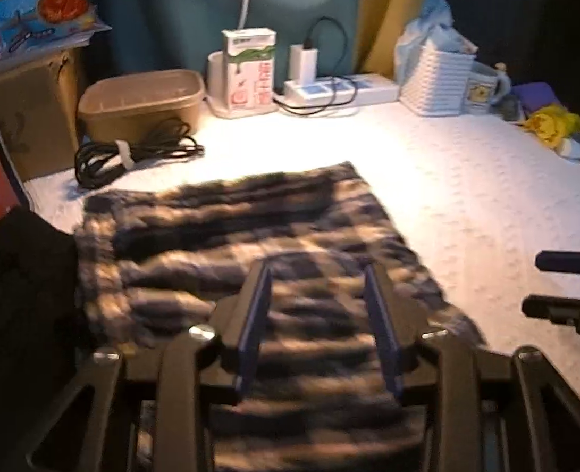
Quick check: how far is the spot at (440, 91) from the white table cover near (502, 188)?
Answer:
About 19.6 centimeters.
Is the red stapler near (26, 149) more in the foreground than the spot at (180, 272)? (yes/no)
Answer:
Red stapler not found.
